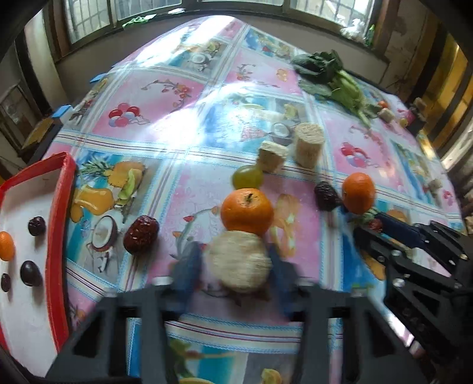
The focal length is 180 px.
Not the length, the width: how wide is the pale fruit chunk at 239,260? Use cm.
~3.4 cm
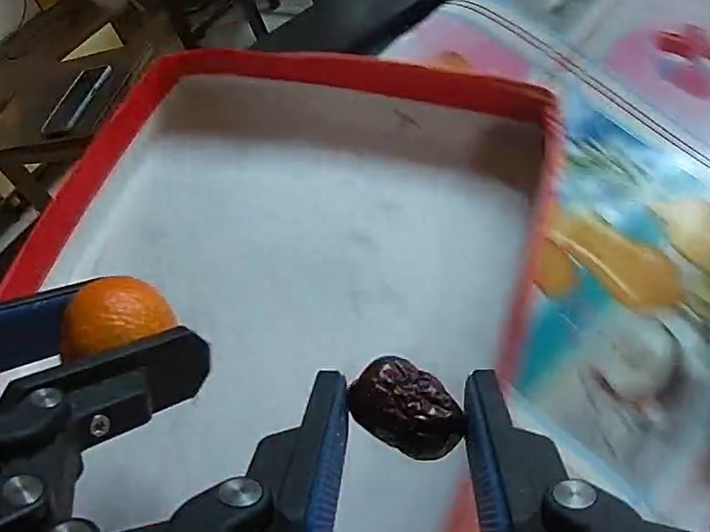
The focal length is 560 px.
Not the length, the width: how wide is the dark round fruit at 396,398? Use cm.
~1.8 cm
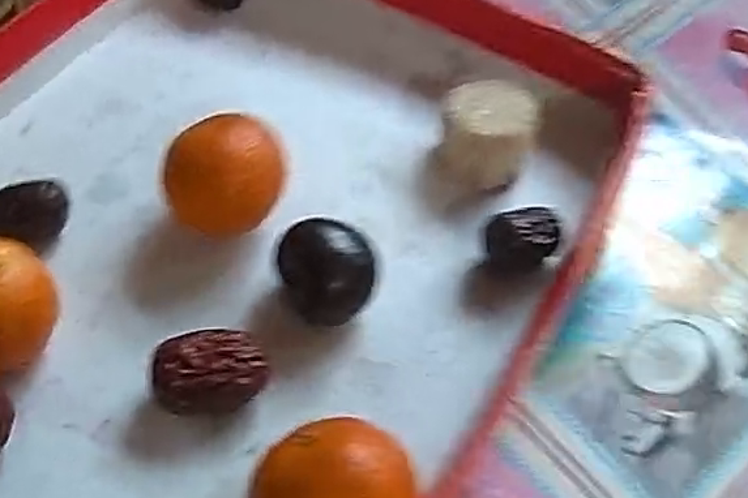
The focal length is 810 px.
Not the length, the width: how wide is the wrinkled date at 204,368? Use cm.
~2.0 cm
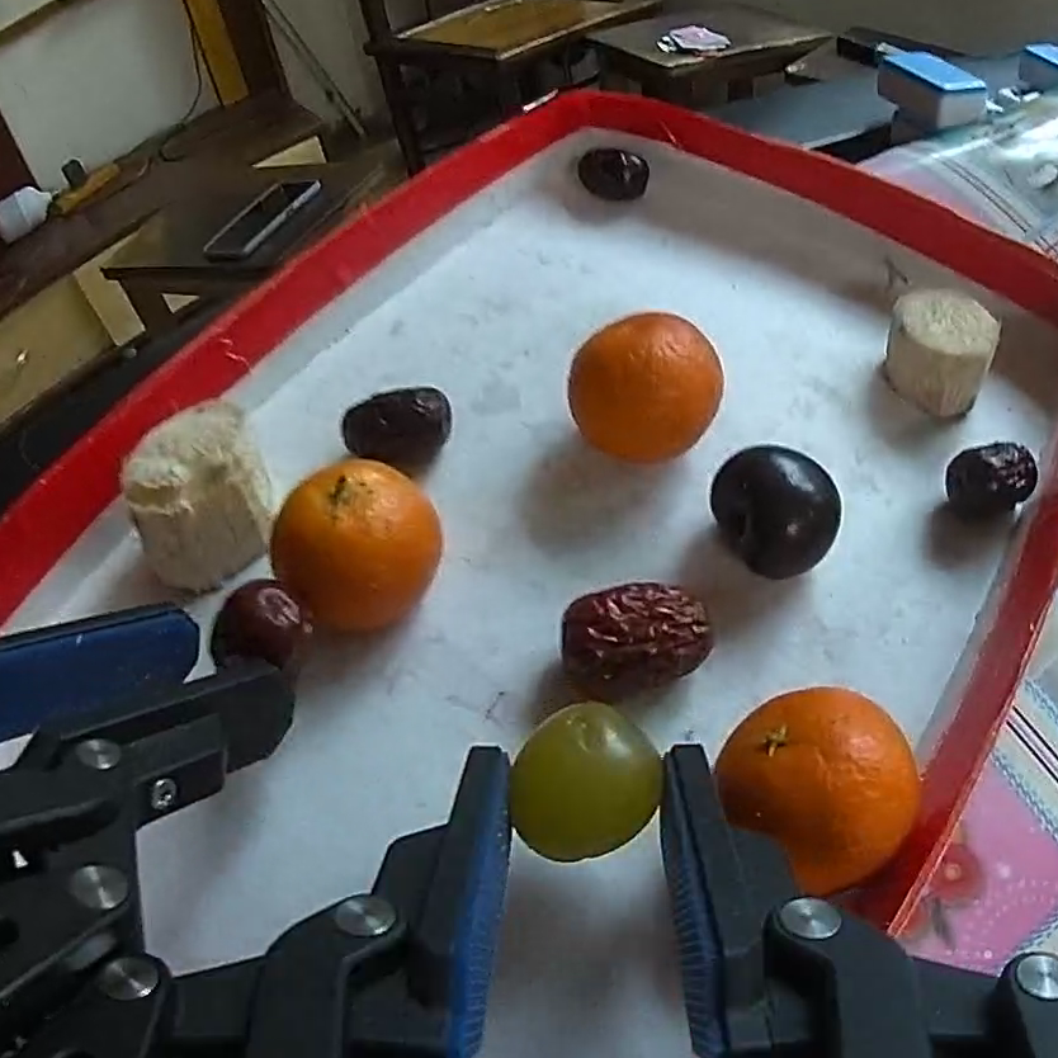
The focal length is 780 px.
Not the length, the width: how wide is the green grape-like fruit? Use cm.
~2.4 cm
